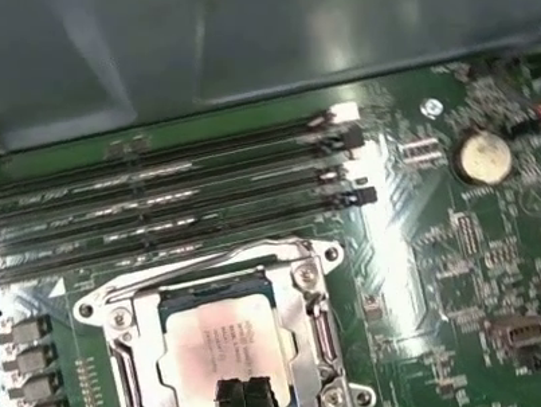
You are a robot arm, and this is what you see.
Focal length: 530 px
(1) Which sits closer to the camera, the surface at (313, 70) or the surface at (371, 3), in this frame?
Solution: the surface at (371, 3)
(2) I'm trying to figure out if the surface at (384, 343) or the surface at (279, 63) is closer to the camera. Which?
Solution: the surface at (279, 63)
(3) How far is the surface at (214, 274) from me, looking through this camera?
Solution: 20 cm
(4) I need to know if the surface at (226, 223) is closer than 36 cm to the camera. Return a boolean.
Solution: true
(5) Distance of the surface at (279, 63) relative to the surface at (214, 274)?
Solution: 8 cm
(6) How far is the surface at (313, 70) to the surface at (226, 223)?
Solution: 6 cm
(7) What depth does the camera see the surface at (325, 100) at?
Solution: 21 cm
